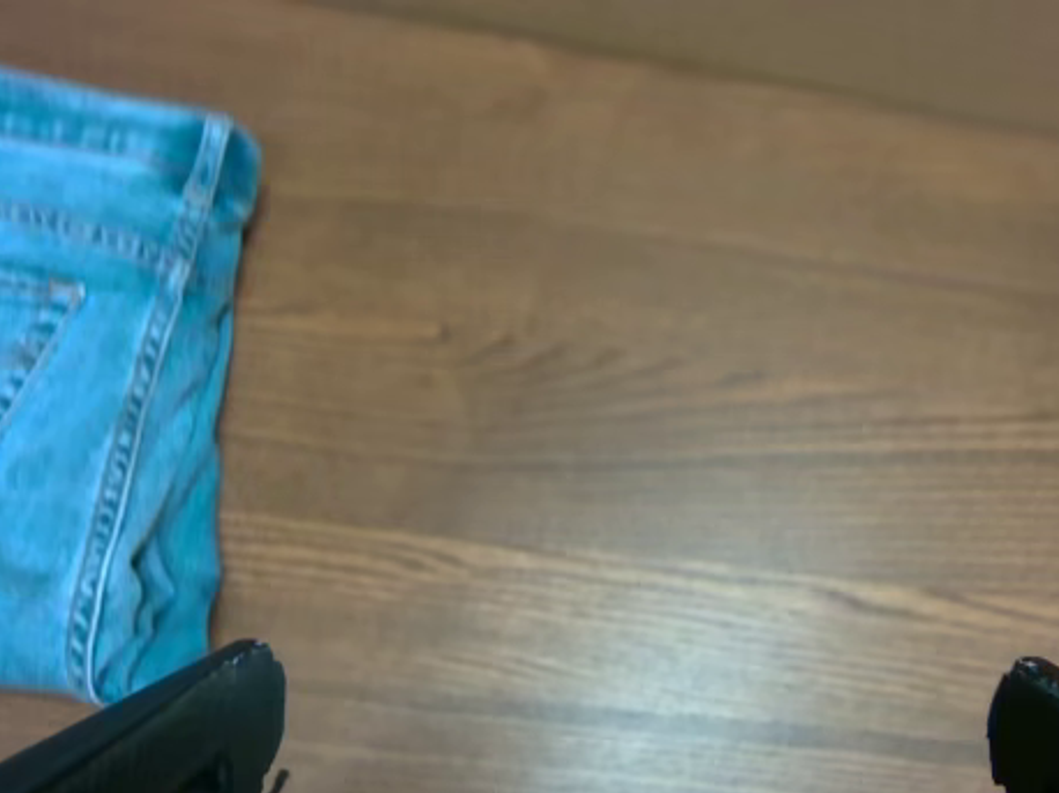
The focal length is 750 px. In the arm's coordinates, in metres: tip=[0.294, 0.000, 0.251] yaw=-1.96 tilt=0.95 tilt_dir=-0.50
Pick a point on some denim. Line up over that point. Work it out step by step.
Denim: pixel (77, 188)
Spot straight below the gripper: (546, 775)
Gap right in the picture ≈ -0.249 m
Gap up in the picture ≈ 0.254 m
Picture right, in the arm's axes = (cos(yaw), sin(yaw)) = (cos(-1.96), sin(-1.96)) = (-0.379, -0.925)
Picture up, in the arm's axes = (-sin(yaw), cos(yaw)) = (0.925, -0.379)
Move = gap right × picture right + gap up × picture up = -0.249 × (-0.379, -0.925) + 0.254 × (0.925, -0.379) = (0.329, 0.134) m
New position = tip + move = (0.294, 0.000) + (0.329, 0.134) = (0.623, 0.134) m
Distance to move = √(0.329² + 0.134²) = 0.355 m
Lined up already (within 0.02 m)? 0.355 ≥ 0.02, so no
